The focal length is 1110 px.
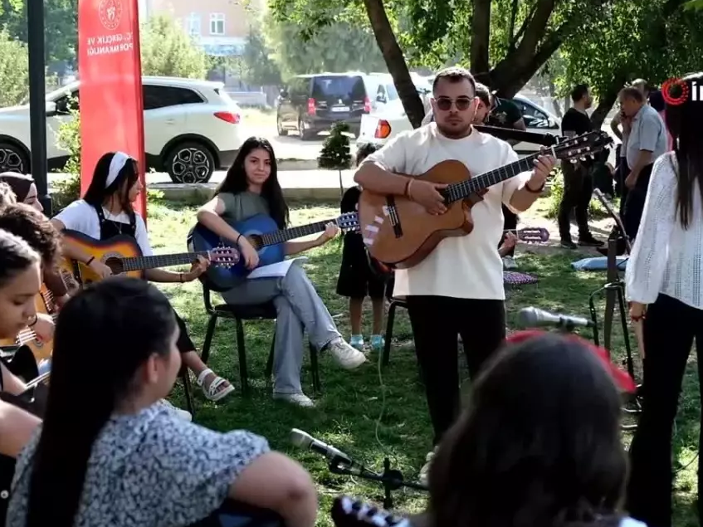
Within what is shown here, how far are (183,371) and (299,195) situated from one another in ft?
31.2

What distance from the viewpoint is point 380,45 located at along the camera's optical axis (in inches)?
485

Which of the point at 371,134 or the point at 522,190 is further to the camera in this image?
the point at 371,134

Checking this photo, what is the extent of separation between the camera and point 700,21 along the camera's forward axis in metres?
12.1

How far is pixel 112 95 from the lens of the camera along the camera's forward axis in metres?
8.48

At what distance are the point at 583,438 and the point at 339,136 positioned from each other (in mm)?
12925

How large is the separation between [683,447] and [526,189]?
163 cm

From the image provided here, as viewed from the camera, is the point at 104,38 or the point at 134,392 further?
the point at 104,38

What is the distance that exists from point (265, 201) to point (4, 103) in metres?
27.6

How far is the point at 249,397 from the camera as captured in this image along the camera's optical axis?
19.3 ft

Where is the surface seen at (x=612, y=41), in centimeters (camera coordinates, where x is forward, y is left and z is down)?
(1273, -299, -255)

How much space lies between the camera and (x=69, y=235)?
5.39 m

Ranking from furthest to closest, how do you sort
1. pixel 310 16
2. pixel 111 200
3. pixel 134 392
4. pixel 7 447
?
pixel 310 16, pixel 111 200, pixel 7 447, pixel 134 392

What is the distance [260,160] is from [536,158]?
80.8 inches

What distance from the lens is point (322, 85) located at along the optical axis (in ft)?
91.1

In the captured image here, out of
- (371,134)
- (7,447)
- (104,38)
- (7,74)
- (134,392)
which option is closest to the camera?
(134,392)

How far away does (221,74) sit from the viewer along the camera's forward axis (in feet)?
222

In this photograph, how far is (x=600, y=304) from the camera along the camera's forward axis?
8.33 meters

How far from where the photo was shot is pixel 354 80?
2740 cm

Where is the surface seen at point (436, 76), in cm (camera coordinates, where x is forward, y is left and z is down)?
(424, -33, -71)

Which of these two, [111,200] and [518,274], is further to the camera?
[518,274]

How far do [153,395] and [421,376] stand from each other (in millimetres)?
4162

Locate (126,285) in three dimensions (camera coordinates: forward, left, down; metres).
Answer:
(2.06, 0.42, 0.04)
